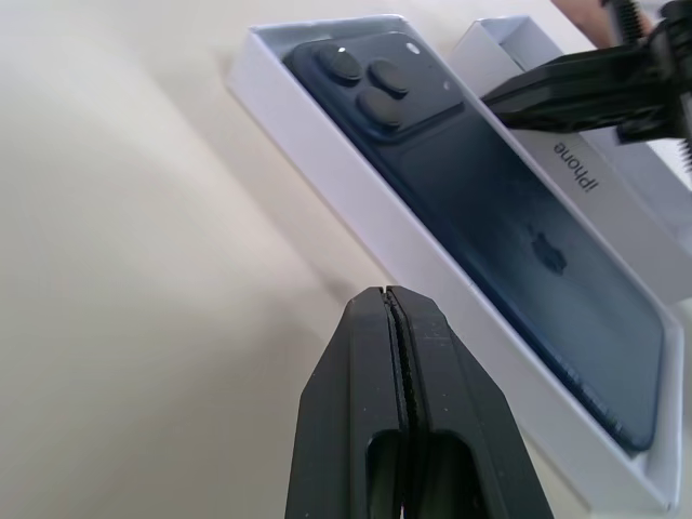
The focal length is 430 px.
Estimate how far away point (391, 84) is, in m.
0.134
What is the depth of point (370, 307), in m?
0.081
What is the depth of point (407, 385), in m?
0.064
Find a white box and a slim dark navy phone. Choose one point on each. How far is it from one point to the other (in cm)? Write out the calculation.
White box: pixel (616, 481), depth ≈ 10.7 cm
Slim dark navy phone: pixel (395, 102), depth ≈ 13.2 cm
Gap in the image plane ≈ 11.9 cm
Depth gap = 13.2 - 10.7 = 2.5 cm
Straight-line distance = √(gap in the image plane² + depth gap²) = √(11.9² + 2.5²) = 12.2 cm
